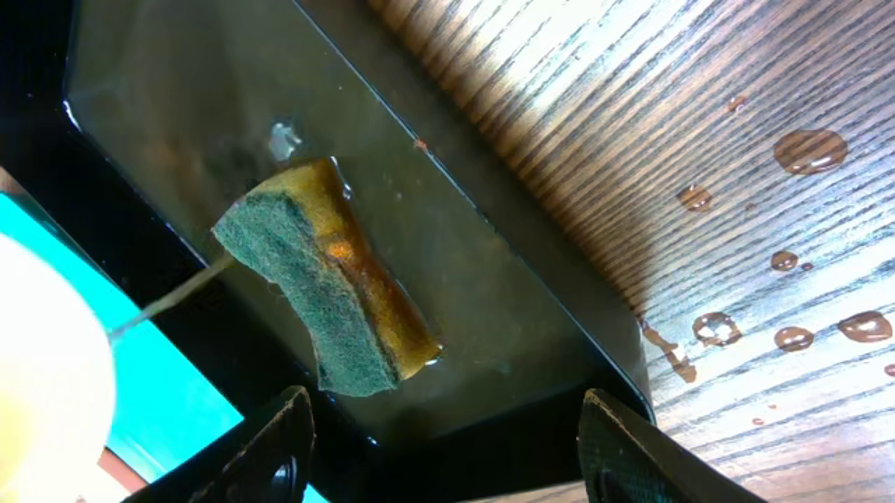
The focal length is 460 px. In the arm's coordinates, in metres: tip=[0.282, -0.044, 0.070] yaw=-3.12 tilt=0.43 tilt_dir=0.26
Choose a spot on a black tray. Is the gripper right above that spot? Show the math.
Black tray: pixel (546, 329)
Where the gripper would land: (536, 247)
Offset right in the image ≈ 0.006 m
Offset up in the image ≈ -0.033 m
Image right, in the arm's axes = (cos(yaw), sin(yaw)) = (cos(-3.12), sin(-3.12)) = (-1.000, -0.022)
Image up, in the arm's axes = (-sin(yaw), cos(yaw)) = (0.022, -1.000)
Move = offset right * image right + offset up * image up = 0.006 * (-1.000, -0.022) + (-0.033) * (0.022, -1.000) = (-0.007, 0.033) m
New position = tip + move = (0.282, -0.044) + (-0.007, 0.033) = (0.275, -0.011) m
Distance to move = sqrt((-0.007)^2 + 0.033^2) = 0.034 m
Lined up (within 0.02 m)? 0.034 >= 0.02, so no
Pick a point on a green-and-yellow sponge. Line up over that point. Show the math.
Green-and-yellow sponge: pixel (329, 281)
Where the gripper would land: (536, 247)
Offset right in the image ≈ -0.070 m
Offset up in the image ≈ -0.017 m
Image right, in the arm's axes = (cos(yaw), sin(yaw)) = (cos(-3.12), sin(-3.12)) = (-1.000, -0.022)
Image up, in the arm's axes = (-sin(yaw), cos(yaw)) = (0.022, -1.000)
Move = offset right * image right + offset up * image up = -0.070 * (-1.000, -0.022) + (-0.017) * (0.022, -1.000) = (0.070, 0.019) m
New position = tip + move = (0.282, -0.044) + (0.070, 0.019) = (0.352, -0.025) m
Distance to move = sqrt(0.070^2 + 0.019^2) = 0.073 m
Lined up before the move (within 0.02 m)? 0.073 >= 0.02, so no
